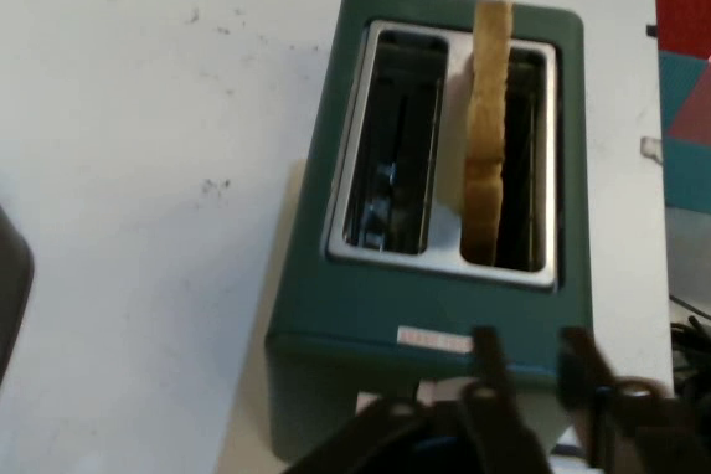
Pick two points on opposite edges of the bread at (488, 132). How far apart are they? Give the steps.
Actual size ~ 1.4 cm
Endpoints: (467, 131), (504, 133)
Size in the image = sqrt((504 - 467)**2 + (133 - 131)**2) = 37 px
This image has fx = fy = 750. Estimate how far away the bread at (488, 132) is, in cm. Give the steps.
Depth = focal length * actual size / size in the image = 750 * 1.4 / 37 = 28.4 cm
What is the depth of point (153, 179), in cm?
48.9
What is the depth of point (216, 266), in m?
0.460
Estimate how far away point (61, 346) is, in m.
0.422
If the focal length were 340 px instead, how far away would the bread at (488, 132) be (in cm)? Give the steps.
Depth = focal length * actual size / size in the image = 340 * 1.4 / 37 = 12.9 cm
